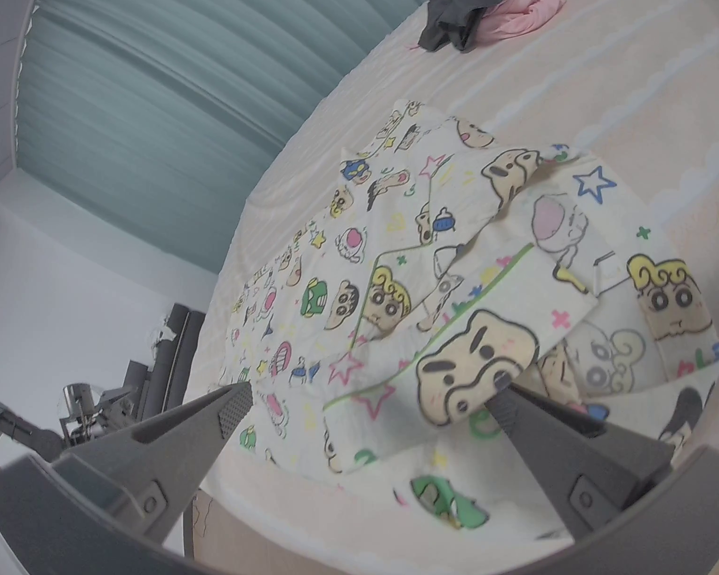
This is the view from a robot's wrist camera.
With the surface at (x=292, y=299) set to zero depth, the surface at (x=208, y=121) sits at 87 centimeters.
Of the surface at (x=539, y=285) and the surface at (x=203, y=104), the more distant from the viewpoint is the surface at (x=203, y=104).
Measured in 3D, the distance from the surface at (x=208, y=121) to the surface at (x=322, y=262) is 165 centimeters.
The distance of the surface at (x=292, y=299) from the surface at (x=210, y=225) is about 204 centimeters.
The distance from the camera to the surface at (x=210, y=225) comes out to 188 centimeters.
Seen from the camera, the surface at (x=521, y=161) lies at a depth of 12 centimeters.
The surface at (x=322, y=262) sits 30 centimeters from the camera.
